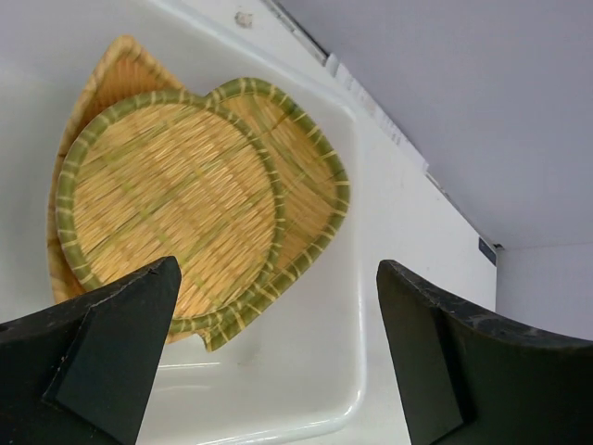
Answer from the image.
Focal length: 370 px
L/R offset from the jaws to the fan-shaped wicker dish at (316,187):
right: 0.03 m
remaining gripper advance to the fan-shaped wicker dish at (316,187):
0.17 m
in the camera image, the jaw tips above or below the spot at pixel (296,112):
below
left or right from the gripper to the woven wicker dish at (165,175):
left
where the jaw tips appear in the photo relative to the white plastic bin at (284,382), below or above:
above
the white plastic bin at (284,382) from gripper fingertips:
0.24 m
